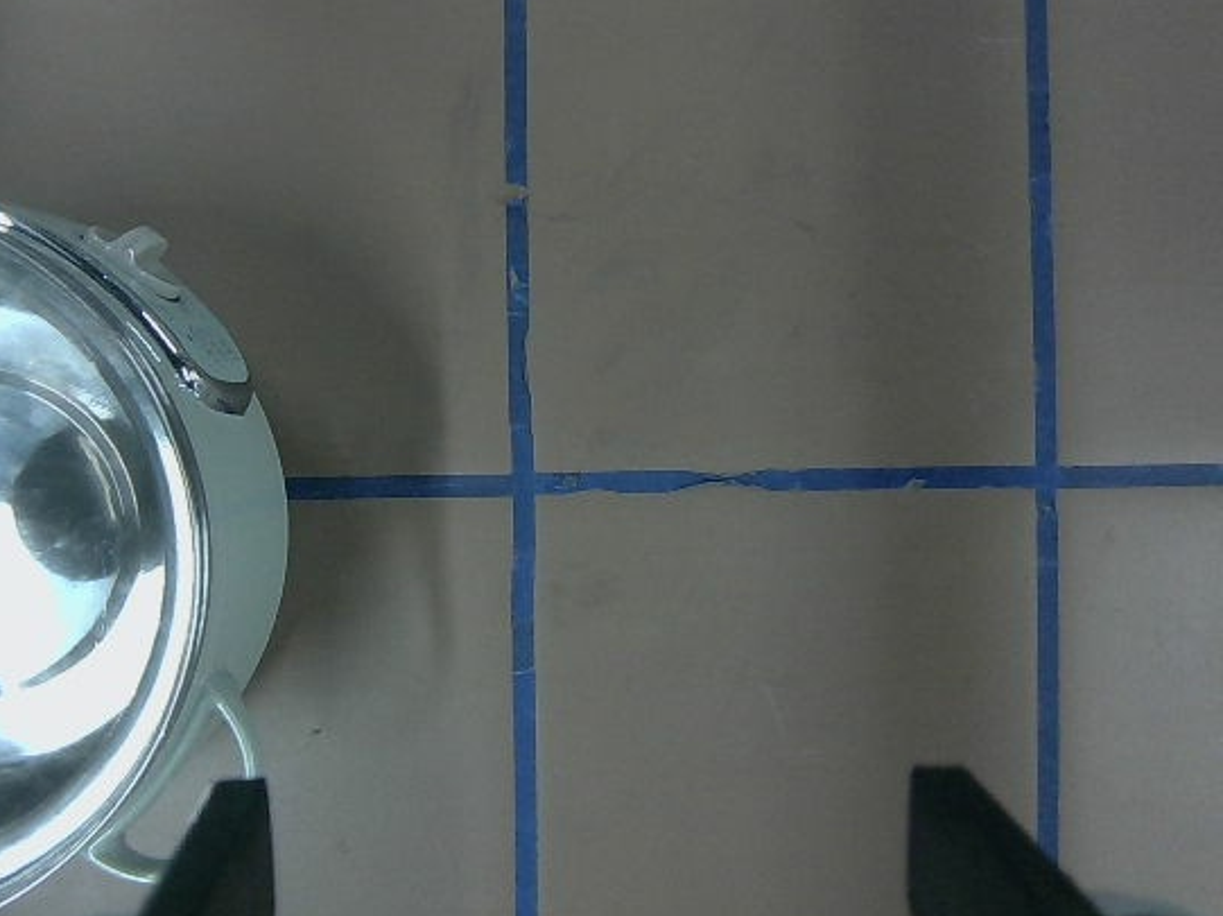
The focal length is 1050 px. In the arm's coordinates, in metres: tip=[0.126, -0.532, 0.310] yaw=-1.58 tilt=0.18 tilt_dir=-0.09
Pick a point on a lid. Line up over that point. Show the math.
Lid: pixel (28, 623)
Going straight down, the gripper lands at: (525, 590)
Error right in the image ≈ -0.193 m
Error up in the image ≈ -0.002 m
Image right, in the arm's axes = (cos(yaw), sin(yaw)) = (cos(-1.58), sin(-1.58)) = (-0.009, -1.000)
Image up, in the arm's axes = (-sin(yaw), cos(yaw)) = (1.000, -0.009)
Move = error right × image right + error up × image up = -0.193 × (-0.009, -1.000) + (-0.002) × (1.000, -0.009) = (0.000, 0.193) m
Goal = tip + move = (0.126, -0.532) + (0.000, 0.193) = (0.126, -0.339) m
Length of the move = √(0.000² + 0.193²) = 0.193 m
Lined up before moving (within 0.02 m)? 0.193 ≥ 0.02, so no
